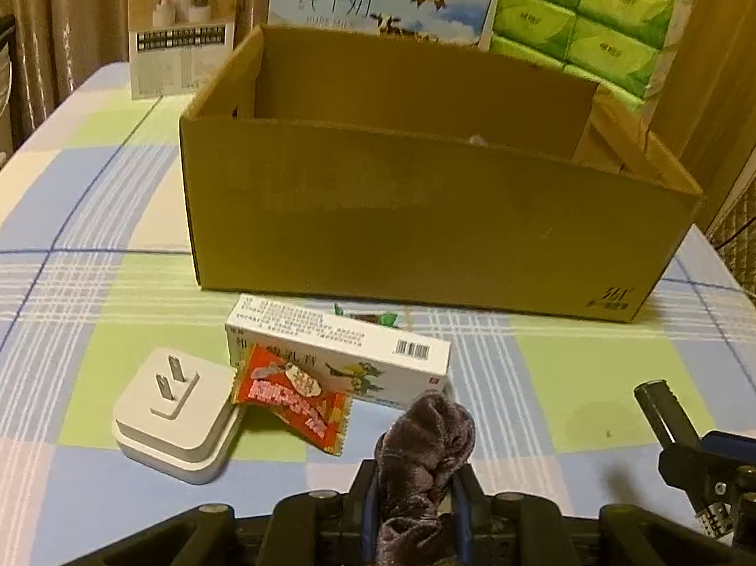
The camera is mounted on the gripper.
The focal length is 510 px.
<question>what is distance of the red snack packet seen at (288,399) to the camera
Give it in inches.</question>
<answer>10.0 inches from the camera.</answer>
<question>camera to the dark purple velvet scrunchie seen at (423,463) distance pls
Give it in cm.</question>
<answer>Maybe 13.8 centimetres.</answer>
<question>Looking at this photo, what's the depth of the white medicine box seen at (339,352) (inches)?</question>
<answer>About 10.6 inches from the camera.</answer>
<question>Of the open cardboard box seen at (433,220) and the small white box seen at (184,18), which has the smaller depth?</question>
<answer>It looks like the open cardboard box is nearer.</answer>
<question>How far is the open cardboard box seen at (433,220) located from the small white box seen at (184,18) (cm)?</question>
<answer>My estimate is 44.7 centimetres.</answer>
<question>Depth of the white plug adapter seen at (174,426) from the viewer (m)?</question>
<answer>Somewhere near 0.228 metres.</answer>
